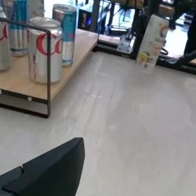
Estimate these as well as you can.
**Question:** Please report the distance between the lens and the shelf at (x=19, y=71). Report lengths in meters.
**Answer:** 0.536

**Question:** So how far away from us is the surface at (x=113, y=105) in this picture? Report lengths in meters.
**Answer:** 0.575

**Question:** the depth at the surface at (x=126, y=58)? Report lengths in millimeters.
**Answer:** 848

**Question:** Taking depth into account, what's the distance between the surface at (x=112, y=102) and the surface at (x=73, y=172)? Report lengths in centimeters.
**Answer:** 49.3

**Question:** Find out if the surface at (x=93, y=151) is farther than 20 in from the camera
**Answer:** nope

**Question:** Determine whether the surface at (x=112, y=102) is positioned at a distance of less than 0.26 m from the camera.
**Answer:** nope

